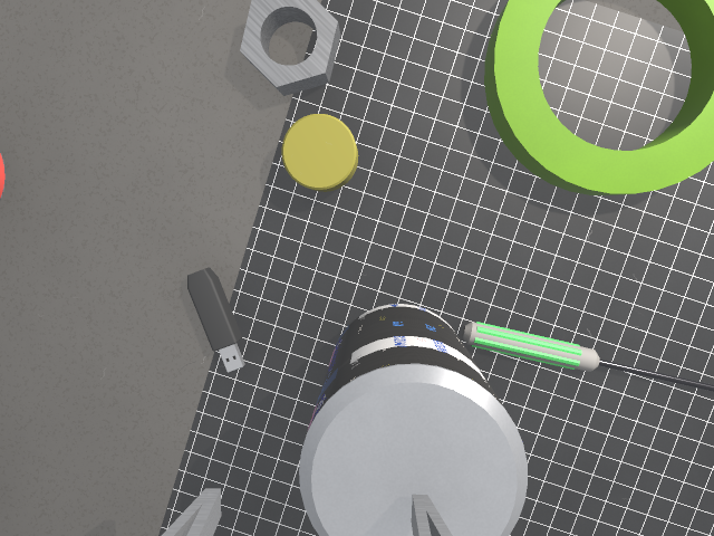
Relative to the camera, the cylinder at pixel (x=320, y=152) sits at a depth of 25.4 cm.
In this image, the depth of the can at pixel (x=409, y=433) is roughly 16.5 cm.
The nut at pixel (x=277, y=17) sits 26.3 cm from the camera.
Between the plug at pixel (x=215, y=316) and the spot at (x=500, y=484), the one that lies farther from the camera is the plug at pixel (x=215, y=316).
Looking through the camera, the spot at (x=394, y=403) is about 16.5 cm away.
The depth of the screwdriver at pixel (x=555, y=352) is 27.3 cm.
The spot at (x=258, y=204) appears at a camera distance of 28.4 cm.
